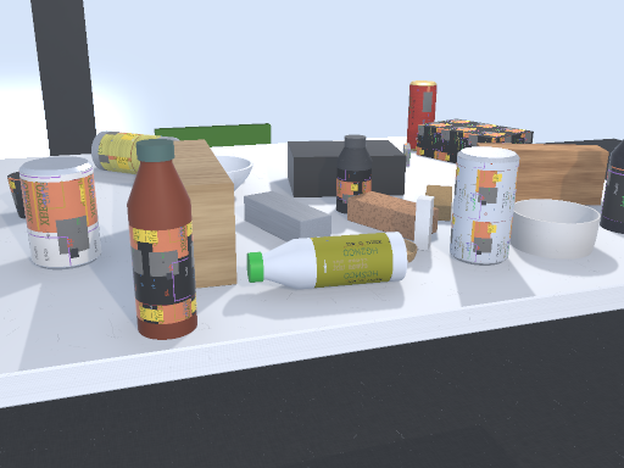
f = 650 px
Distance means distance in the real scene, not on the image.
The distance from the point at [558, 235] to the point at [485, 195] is 11.0 centimetres.
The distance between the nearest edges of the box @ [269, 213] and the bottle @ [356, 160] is 8.4 centimetres.
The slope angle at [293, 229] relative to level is 90°.
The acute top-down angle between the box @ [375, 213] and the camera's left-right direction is 46°.
